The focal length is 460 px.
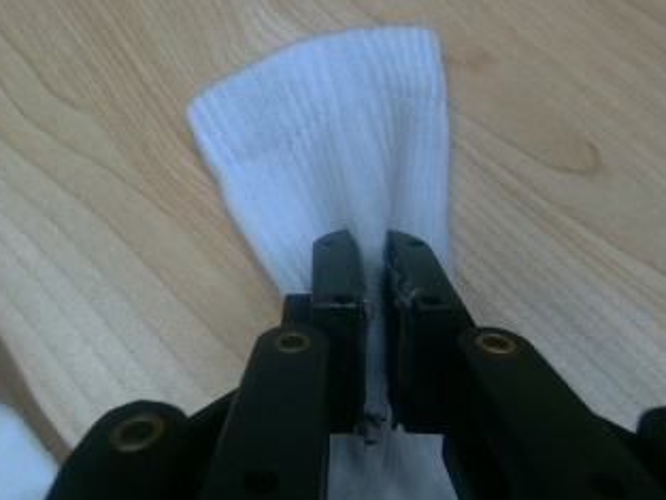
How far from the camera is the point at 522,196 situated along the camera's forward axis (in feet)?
0.399

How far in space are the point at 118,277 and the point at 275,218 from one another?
0.153 ft

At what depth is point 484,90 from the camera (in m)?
0.130

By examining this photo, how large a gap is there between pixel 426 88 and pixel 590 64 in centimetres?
5.8

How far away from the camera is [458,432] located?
7.3cm

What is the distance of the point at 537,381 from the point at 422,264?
0.029 meters

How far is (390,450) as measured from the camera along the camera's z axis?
0.087 meters

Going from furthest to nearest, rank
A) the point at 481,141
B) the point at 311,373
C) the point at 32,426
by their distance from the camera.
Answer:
the point at 481,141 → the point at 32,426 → the point at 311,373

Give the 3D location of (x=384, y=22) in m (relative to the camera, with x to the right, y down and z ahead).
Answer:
(0.014, -0.064, 0.130)

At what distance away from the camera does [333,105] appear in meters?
0.106

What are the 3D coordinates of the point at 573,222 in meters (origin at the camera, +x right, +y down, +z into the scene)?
(0.062, -0.007, 0.120)

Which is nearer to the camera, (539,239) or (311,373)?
(311,373)

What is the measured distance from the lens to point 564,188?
12.2 centimetres

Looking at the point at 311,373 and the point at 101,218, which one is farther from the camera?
the point at 101,218

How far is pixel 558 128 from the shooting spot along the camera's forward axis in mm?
127

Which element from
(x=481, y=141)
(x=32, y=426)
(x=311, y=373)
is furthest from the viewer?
(x=481, y=141)

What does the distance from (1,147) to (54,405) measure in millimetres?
71

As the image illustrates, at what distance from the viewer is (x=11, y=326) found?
0.364ft

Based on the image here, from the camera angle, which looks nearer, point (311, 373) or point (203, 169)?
point (311, 373)

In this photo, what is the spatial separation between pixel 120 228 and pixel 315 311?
0.226ft

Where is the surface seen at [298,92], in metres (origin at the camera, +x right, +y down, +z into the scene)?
(-0.008, -0.037, 0.107)

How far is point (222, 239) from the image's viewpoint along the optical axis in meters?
0.117

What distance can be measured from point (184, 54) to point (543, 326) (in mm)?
121
